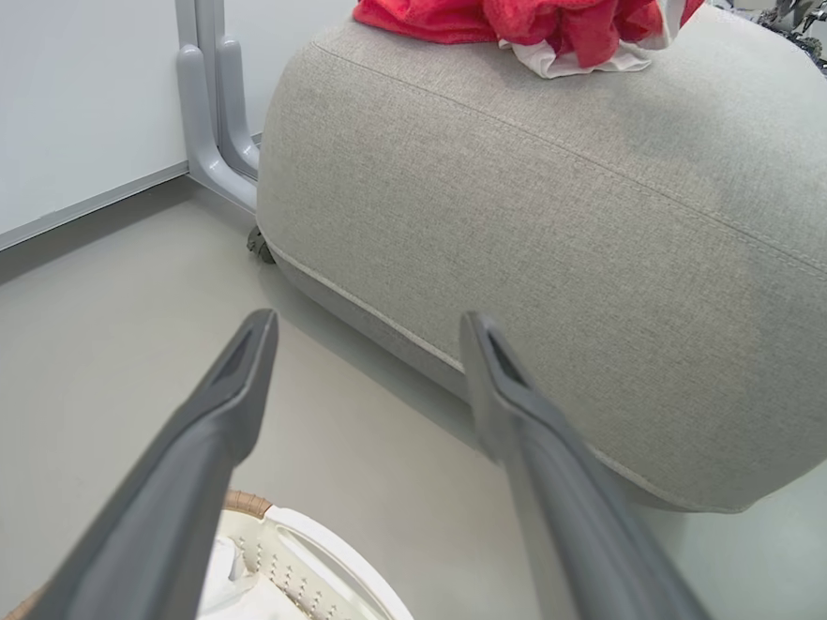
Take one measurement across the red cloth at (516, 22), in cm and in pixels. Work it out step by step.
Real size ≈ 24.1 cm
Opposite edges: (364, 22), (663, 22)
Size in pixels = 663 - 364 = 299 px
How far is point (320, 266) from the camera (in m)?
0.484
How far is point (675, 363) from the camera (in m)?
0.316
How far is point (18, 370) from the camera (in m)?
0.480
